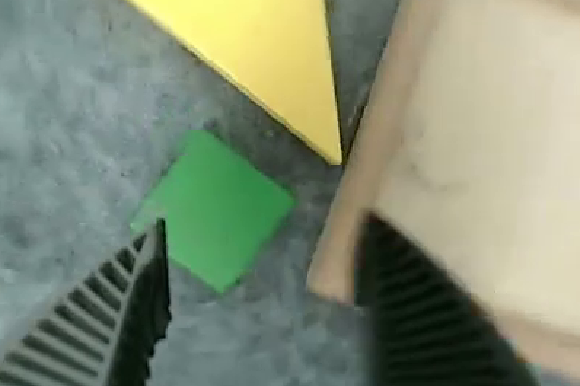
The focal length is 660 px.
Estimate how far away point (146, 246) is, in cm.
11.9
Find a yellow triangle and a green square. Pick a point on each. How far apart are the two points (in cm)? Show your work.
Yellow triangle: pixel (242, 3), depth ≈ 18.5 cm
Green square: pixel (223, 207), depth ≈ 18.7 cm
Offset in the image plane ≈ 5.8 cm
Depth offset = 18.7 - 18.5 = 0.2 cm
Total distance = √(offset in the image plane² + depth offset²) = √(5.8² + 0.2²) = 5.8 cm
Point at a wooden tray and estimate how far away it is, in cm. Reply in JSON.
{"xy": [531, 142], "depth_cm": 19.0}
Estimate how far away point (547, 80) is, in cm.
18.9
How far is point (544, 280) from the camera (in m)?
0.193
